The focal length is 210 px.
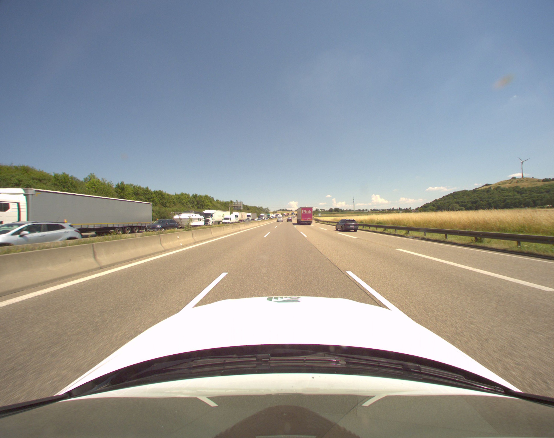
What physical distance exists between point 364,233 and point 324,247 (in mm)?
11043

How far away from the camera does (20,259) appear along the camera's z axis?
4750 mm

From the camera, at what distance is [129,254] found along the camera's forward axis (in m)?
7.91

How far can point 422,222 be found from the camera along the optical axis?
65.0 ft

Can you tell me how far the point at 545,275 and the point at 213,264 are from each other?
9.39 meters

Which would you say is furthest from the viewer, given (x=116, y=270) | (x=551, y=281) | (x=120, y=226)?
(x=120, y=226)

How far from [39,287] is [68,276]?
32.0 inches

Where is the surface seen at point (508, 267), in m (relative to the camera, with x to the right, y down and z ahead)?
(6.97, 1.49, 6.36)

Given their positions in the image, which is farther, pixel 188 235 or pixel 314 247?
pixel 188 235

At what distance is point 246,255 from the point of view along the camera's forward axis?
8591mm

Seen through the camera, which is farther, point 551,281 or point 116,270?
point 116,270

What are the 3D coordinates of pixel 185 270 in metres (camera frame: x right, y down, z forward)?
(-2.85, 1.57, 6.22)

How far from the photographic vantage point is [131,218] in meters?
25.3

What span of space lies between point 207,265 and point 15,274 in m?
4.18

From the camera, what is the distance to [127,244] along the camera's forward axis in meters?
8.01

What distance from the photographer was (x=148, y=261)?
779cm

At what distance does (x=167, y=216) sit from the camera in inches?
2460

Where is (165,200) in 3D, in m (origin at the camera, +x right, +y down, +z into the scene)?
(-38.66, -5.59, 69.65)

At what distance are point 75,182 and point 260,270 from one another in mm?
53937

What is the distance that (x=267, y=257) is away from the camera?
816 cm

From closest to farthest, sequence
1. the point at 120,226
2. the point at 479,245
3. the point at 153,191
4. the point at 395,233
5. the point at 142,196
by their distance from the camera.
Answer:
the point at 479,245, the point at 395,233, the point at 120,226, the point at 142,196, the point at 153,191

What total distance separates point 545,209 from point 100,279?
21.2 meters
